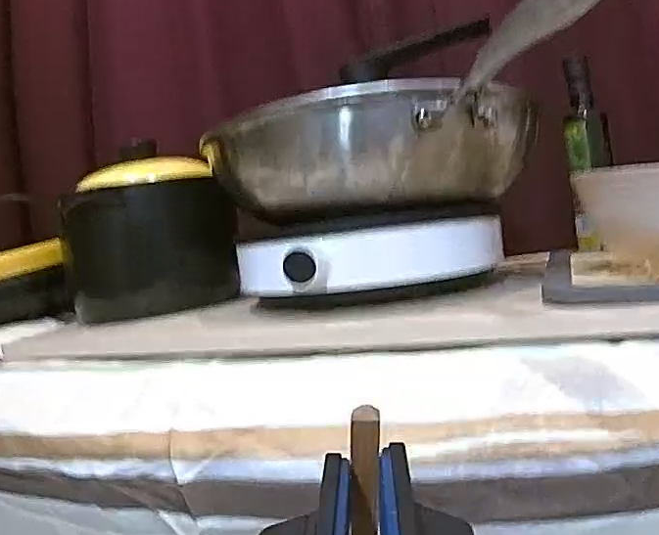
Question: What distance separates pixel column 633, row 396 from pixel column 203, row 496? Use centimetres. Digits only.
Answer: 27.4

Question: Say which is nearer to the lens: pixel column 584, row 517 or pixel column 197, row 332.
Answer: pixel column 584, row 517

Question: What's the camera depth reading for pixel column 179, row 335? Use centimetres. Digits only.
Answer: 51.3

